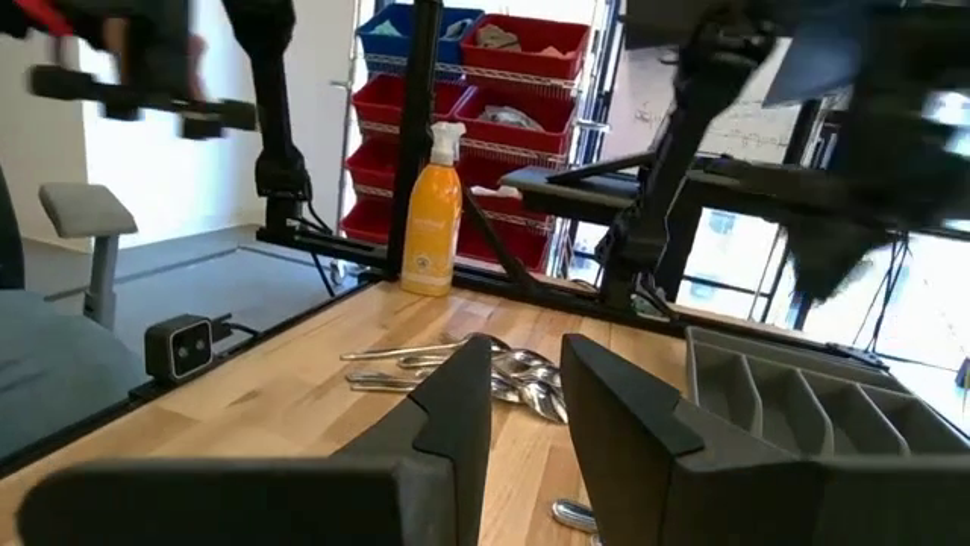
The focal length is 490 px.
Question: Suppose the shiny handle located at (573, 514) and the spoon located at (385, 354) swapped positions. From the camera's view, which side of the shiny handle located at (573, 514) would the spoon located at (385, 354) sit on, left or right?
Answer: Right.

Question: To bring the spoon located at (385, 354) into the middle of the view after focusing on the shiny handle located at (573, 514), should I tell the operator to pan right or left?
Answer: Left.

Question: If you scatter-plot the objects' pixel coordinates on matplotlib's default y-up axes without inverting them, which of the spoon located at (385, 354) or the shiny handle located at (573, 514) is plotted higher?
Answer: The shiny handle.

